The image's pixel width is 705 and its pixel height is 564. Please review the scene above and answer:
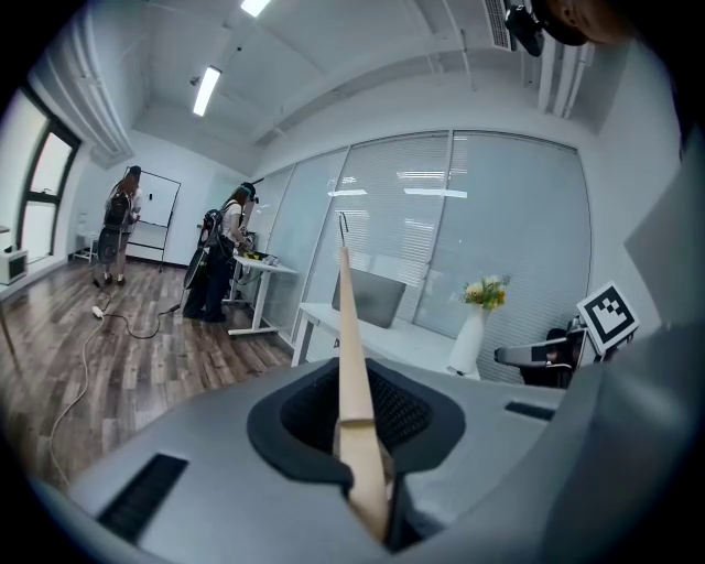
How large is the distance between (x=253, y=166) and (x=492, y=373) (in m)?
5.592

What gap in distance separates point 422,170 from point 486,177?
1.695 ft

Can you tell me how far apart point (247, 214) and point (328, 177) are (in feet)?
8.036

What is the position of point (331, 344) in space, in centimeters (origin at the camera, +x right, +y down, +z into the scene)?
(-19.9, 61.3, 147.3)

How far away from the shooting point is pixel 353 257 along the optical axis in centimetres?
146.5

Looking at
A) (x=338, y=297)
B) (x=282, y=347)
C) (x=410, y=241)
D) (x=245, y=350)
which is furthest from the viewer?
(x=282, y=347)

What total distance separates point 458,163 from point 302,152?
2359mm

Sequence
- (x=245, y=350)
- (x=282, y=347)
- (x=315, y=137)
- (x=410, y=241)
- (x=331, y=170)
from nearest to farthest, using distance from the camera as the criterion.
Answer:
(x=410, y=241) → (x=245, y=350) → (x=282, y=347) → (x=331, y=170) → (x=315, y=137)

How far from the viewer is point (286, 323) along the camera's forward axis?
6.067 ft

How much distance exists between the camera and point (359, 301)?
82.8cm

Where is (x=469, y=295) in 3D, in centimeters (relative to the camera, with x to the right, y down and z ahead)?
(39.1, 5.9, 48.7)

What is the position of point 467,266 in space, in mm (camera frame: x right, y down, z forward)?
(746, -79, 954)

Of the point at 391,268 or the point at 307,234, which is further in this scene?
the point at 307,234

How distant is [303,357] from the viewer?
819 millimetres

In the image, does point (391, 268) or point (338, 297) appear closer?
point (338, 297)

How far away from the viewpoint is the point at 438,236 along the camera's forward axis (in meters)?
1.082

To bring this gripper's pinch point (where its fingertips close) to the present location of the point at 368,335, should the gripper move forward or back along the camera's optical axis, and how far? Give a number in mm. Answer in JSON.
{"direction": "forward", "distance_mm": 529}

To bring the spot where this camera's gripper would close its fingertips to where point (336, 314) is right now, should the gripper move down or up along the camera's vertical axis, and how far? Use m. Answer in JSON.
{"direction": "down", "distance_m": 0.126}

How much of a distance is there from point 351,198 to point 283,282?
1.265 meters

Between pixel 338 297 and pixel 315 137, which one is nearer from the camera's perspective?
pixel 338 297

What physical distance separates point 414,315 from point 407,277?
282 mm

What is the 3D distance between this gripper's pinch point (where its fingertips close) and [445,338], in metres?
0.975

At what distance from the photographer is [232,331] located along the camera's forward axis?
1.453 metres

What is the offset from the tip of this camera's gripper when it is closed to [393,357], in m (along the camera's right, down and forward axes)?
(0.128, 0.208, 0.399)

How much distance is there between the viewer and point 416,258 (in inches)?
45.57

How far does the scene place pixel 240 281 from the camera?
2607 millimetres

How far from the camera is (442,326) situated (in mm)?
992
